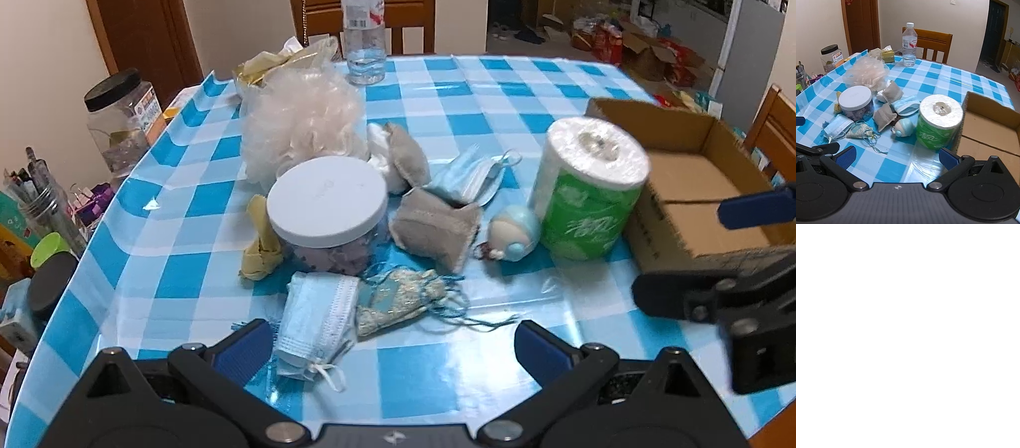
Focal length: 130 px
What's the distance between the cardboard box near (x=994, y=120) and pixel (x=1001, y=138)? Give it in millimeters. Use a full sentence.
Answer:
The straight-line distance between the cardboard box near (x=994, y=120) and pixel (x=1001, y=138) is 73 millimetres.
What's the distance between pixel (x=983, y=25) and pixel (x=947, y=205)? Give it in millimeters. Use a full sentence.
Answer:
The straight-line distance between pixel (x=983, y=25) and pixel (x=947, y=205) is 2235 millimetres.
What's the distance between pixel (x=880, y=93) and pixel (x=946, y=106)? Give it in millimeters. Use a full sentence.
Answer:
The straight-line distance between pixel (x=880, y=93) and pixel (x=946, y=106) is 225 millimetres.
What's the distance between pixel (x=957, y=142) and pixel (x=953, y=50)? Give it in millimeters. Use a full sentence.
Answer:
The straight-line distance between pixel (x=957, y=142) and pixel (x=953, y=50) is 2053 millimetres.
For this image, determine the depth of the cardboard box near (x=994, y=120). Give it in millimeters. Use a full sentence.
Answer:
In this image, the depth of the cardboard box near (x=994, y=120) is roughly 372 millimetres.
Can you tell me whether pixel (x=983, y=25) or pixel (x=946, y=106) is closer to the camera? Use a full sentence.
Answer:
Between pixel (x=983, y=25) and pixel (x=946, y=106), the one that comes first in depth is pixel (x=946, y=106).
